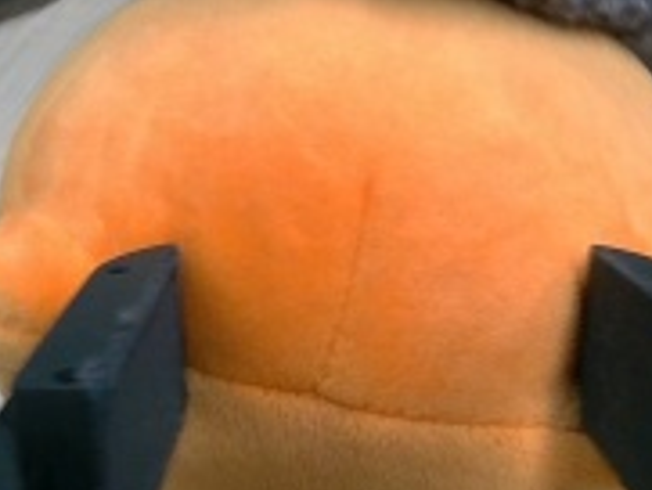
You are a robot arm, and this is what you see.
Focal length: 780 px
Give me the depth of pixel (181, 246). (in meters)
I'd estimate 0.098 m.
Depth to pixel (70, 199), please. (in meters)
Looks like 0.100 m.
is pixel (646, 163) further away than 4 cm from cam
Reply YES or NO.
YES
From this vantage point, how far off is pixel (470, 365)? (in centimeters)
I'd estimate 9.2 cm.
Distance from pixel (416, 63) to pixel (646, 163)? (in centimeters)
roughly 3.5 cm
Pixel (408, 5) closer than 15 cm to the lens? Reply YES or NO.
YES
